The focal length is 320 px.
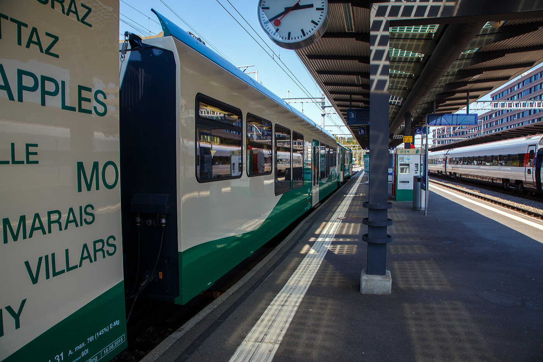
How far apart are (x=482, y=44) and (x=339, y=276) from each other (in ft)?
22.0

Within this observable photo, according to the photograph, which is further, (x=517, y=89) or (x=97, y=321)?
(x=517, y=89)

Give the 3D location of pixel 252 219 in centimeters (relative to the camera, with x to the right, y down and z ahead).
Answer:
(-30, 60, 493)

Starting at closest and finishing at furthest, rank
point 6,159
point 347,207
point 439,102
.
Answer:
point 6,159
point 347,207
point 439,102

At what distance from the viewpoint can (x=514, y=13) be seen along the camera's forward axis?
362cm

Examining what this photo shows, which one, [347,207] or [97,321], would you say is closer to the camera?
[97,321]

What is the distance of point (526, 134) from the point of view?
66.3 feet

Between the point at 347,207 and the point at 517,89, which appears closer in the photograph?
the point at 347,207

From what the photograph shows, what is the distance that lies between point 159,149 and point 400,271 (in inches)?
153

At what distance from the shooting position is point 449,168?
3005cm

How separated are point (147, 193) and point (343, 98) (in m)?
13.4

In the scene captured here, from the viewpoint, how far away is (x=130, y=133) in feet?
10.6

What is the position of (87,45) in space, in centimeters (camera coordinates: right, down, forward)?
(-122, -90, 211)

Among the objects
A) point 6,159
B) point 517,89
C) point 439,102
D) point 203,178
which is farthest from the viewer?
point 517,89

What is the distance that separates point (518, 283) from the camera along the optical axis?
430 centimetres

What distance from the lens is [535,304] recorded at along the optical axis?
3682mm

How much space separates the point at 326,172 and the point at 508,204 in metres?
6.65

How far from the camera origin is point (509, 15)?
366 cm

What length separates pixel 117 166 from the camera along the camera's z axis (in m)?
2.39

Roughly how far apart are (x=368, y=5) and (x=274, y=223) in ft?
12.9

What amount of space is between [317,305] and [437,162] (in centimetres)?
3692

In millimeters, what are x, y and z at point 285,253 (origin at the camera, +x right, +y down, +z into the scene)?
(248, 1314, 5727)

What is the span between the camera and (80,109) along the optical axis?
2064 mm
